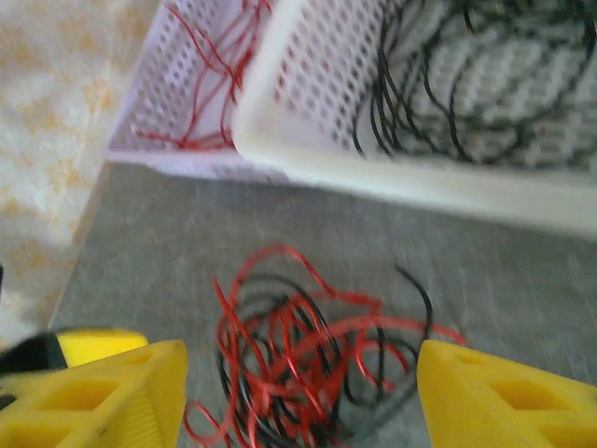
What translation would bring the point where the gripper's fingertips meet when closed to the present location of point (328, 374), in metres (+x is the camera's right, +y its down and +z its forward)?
(0.017, 0.063, 0.139)

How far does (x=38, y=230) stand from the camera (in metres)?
0.575

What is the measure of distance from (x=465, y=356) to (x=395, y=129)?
21.9cm

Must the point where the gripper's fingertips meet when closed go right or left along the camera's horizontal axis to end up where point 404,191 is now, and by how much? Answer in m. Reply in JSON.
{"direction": "right", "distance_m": 0.042}

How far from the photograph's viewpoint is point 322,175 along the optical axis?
179mm

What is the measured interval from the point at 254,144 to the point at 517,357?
19.1 cm

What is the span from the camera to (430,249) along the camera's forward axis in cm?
24.4

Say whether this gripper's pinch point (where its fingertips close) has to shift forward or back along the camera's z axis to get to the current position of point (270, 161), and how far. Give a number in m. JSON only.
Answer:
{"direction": "forward", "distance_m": 0.111}

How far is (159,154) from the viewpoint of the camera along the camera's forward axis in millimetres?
324

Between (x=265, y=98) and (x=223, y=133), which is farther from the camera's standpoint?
(x=223, y=133)

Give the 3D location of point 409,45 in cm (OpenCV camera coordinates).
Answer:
(8.5, -13.9, 28.7)

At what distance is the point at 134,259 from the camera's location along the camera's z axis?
44.9 cm

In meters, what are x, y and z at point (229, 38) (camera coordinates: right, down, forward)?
(-0.094, -0.235, 0.467)

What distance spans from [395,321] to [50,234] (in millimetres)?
586

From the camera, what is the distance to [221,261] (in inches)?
14.09

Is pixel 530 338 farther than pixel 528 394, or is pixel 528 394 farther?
pixel 530 338

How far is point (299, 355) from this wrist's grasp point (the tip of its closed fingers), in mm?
167

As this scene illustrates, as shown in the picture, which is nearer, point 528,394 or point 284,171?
point 528,394

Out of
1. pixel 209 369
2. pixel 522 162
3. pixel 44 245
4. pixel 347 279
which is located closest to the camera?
pixel 522 162

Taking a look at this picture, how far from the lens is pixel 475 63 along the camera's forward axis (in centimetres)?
25.5

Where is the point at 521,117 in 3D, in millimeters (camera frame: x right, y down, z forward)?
(138, -65, 227)

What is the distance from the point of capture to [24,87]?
0.531 metres

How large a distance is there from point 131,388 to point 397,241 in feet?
0.713

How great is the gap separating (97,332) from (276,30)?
0.838ft

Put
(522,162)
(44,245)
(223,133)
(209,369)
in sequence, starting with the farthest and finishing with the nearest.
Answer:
1. (44,245)
2. (223,133)
3. (209,369)
4. (522,162)

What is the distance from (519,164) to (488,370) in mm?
186

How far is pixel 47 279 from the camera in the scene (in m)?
0.596
